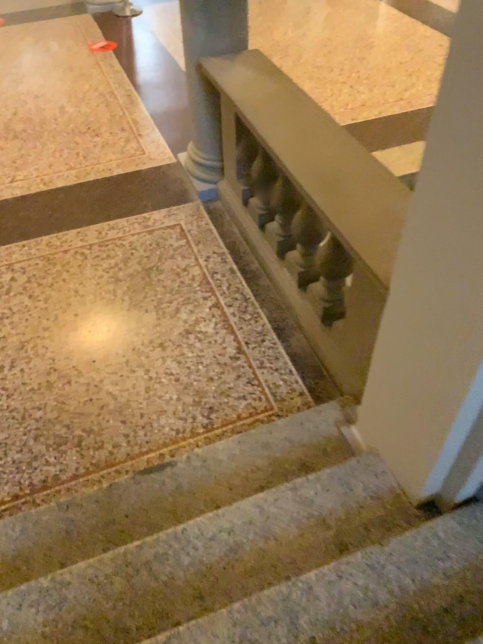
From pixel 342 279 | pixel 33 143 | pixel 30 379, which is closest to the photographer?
pixel 342 279

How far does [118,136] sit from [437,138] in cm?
367

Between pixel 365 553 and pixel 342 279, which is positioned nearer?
pixel 365 553

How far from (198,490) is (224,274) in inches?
55.7

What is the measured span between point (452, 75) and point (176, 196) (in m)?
2.72

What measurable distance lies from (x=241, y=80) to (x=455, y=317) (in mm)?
2049

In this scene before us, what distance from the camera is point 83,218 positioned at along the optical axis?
352cm

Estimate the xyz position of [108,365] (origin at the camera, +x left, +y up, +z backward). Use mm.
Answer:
(657, -246, -2672)

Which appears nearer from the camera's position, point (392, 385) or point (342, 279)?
point (392, 385)

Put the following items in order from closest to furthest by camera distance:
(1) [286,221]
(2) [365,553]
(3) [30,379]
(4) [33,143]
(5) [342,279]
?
1. (2) [365,553]
2. (5) [342,279]
3. (3) [30,379]
4. (1) [286,221]
5. (4) [33,143]

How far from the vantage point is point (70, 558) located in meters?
1.85

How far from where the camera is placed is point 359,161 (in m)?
2.24

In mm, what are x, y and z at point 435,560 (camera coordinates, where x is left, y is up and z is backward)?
(-551, -695, -1520)

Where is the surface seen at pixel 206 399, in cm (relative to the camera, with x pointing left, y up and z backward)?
(16, -40, -251)

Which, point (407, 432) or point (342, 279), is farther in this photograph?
point (342, 279)

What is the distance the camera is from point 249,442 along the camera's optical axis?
217cm

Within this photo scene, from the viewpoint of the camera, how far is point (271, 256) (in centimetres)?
302

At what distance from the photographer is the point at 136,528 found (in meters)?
1.91

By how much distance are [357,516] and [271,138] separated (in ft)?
5.21

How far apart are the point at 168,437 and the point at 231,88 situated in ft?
5.78

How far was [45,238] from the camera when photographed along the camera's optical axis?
340cm

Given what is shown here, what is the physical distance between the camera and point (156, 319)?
2.88 m

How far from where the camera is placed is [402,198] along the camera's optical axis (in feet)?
6.79
